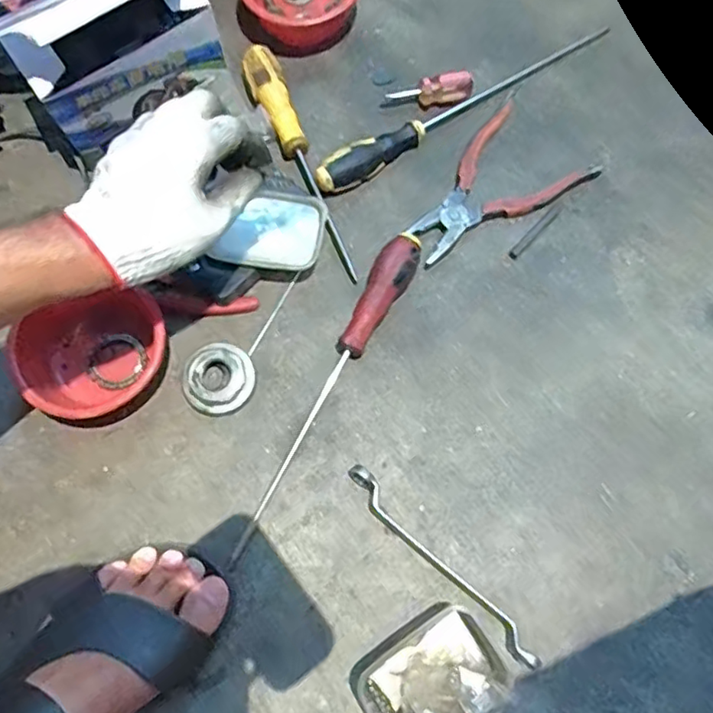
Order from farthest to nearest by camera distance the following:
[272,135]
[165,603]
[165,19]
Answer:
[272,135] → [165,19] → [165,603]

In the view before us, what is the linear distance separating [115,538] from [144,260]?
0.769ft

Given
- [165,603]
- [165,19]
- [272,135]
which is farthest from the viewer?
[272,135]

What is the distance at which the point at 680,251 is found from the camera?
555 mm

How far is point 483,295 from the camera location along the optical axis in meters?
0.54

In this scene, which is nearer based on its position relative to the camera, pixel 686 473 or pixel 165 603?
pixel 165 603

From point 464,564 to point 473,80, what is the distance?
45.1 centimetres

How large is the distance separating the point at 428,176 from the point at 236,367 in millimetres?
251

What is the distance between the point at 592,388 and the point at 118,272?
1.260 feet

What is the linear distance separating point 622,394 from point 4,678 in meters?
0.51

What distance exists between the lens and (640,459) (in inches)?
19.54

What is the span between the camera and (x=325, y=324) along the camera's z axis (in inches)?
20.68

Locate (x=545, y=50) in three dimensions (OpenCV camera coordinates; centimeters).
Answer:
(19.1, -30.9, 60.8)

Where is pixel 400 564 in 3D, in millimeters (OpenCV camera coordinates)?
(34, 163, 471)

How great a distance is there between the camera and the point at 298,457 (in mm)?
493

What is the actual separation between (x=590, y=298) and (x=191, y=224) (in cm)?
35.1

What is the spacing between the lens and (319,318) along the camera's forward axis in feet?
1.73

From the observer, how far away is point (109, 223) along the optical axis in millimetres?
374

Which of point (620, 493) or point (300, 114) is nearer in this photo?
point (620, 493)

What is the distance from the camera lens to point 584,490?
49.2 cm

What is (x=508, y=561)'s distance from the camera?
1.557 feet

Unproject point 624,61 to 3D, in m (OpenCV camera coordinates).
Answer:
(0.270, -0.297, 0.608)

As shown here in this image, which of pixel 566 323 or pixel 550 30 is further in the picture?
pixel 550 30
